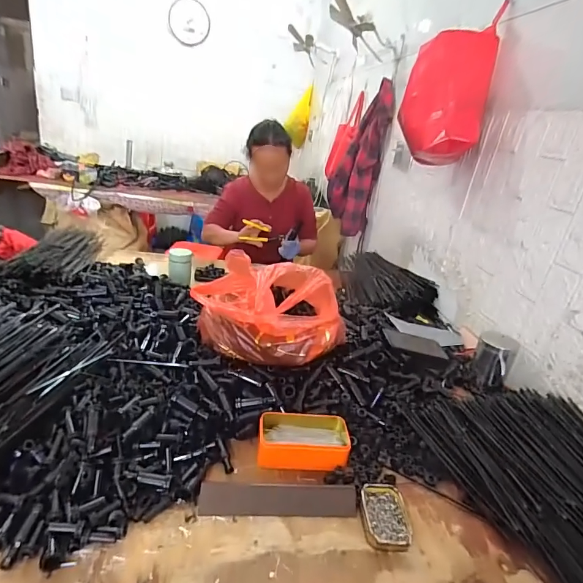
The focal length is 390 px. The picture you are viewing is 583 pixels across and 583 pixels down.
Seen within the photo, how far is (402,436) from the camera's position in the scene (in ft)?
2.18

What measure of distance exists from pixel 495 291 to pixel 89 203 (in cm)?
200.4

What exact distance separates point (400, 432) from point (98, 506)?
0.47 metres

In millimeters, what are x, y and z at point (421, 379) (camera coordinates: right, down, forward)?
(278, 190, 833)

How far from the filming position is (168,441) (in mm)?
569

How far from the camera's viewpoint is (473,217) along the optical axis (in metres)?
1.02

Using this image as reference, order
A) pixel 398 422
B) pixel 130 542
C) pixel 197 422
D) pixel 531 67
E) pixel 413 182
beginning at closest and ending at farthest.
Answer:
pixel 130 542, pixel 197 422, pixel 398 422, pixel 531 67, pixel 413 182

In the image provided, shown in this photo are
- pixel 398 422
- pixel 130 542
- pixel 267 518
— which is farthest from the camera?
pixel 398 422

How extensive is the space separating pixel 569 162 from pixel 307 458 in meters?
0.73

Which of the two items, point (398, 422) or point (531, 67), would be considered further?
point (531, 67)

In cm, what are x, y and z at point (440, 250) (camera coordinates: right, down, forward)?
(45.0, -12.3, 117.1)

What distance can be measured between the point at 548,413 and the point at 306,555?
1.662ft

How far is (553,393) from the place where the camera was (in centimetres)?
74.8

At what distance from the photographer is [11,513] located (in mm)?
467

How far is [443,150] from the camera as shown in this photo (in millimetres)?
975

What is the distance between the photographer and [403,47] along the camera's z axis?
4.906 feet

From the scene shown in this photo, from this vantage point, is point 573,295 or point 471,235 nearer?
point 573,295

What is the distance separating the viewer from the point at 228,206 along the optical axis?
1.50 metres

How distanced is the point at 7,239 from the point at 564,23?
148.7 centimetres

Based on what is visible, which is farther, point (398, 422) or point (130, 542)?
point (398, 422)

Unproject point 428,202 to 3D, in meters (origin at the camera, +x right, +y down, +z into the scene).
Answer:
(0.438, -0.284, 1.236)

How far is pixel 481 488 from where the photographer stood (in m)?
0.58

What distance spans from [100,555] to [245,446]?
23.8 cm
